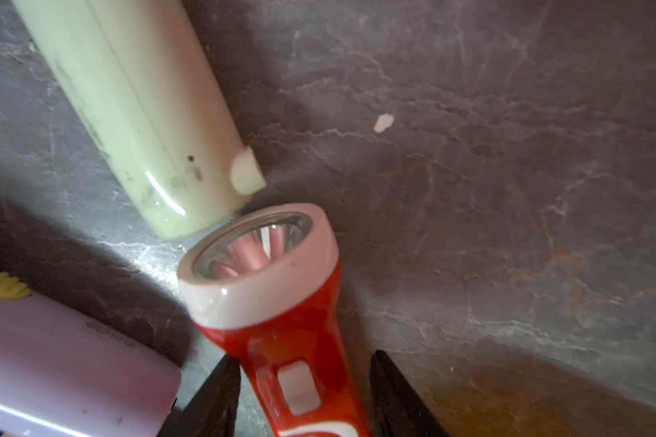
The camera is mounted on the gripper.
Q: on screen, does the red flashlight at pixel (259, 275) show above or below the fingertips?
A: above
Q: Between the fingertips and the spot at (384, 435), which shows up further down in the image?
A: the spot at (384, 435)
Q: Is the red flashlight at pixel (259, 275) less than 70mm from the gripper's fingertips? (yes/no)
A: yes
